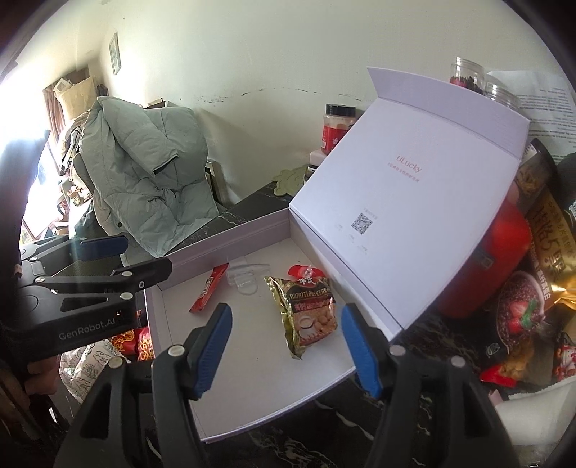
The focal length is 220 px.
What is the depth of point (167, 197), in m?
0.710
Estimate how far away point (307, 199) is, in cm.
29.3
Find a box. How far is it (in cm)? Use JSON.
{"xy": [399, 205], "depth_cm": 20.7}
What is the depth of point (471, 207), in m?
0.153
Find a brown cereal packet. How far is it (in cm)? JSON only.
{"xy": [305, 301], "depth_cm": 22.4}
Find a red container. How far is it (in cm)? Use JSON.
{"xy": [459, 299], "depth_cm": 20.5}
